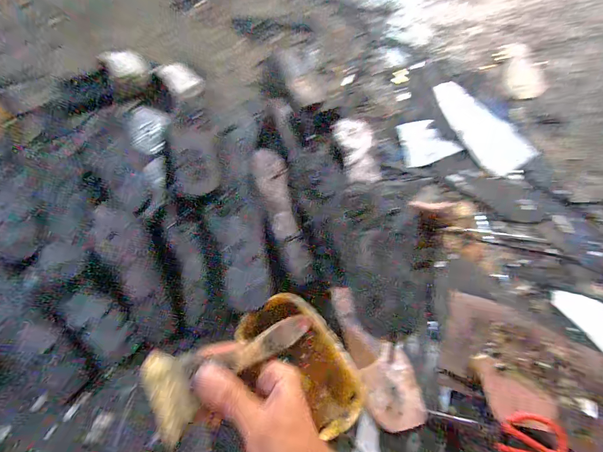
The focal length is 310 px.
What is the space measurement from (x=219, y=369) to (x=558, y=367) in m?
0.578

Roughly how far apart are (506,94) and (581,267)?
48.8 cm

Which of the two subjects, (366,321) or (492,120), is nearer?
(366,321)

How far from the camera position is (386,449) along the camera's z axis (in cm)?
46.7

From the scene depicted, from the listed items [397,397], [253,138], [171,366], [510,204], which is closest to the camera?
[171,366]

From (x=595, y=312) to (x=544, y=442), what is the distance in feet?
0.926

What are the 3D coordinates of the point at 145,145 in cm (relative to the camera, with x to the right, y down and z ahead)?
(-28.9, -14.9, 56.5)

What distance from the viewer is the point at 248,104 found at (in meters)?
0.712

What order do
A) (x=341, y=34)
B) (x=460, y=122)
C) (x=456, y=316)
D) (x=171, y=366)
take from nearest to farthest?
(x=171, y=366), (x=456, y=316), (x=460, y=122), (x=341, y=34)

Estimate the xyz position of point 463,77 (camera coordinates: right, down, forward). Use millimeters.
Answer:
(445, -409, 879)

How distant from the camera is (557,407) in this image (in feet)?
1.678

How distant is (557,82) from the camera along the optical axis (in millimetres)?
866

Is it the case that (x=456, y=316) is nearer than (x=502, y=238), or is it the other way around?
(x=456, y=316)

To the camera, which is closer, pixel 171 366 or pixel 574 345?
pixel 171 366

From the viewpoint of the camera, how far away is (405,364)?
51.5 centimetres

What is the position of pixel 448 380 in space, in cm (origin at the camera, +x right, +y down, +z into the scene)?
(23.5, 24.7, 51.1)

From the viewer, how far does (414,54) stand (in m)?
0.878

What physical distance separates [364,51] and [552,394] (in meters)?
0.861

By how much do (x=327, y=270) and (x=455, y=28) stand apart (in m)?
0.903

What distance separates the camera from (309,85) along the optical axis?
76.3 cm

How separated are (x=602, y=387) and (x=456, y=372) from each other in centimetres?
25.1

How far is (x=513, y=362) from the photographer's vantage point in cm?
52.7

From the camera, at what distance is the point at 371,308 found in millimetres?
538
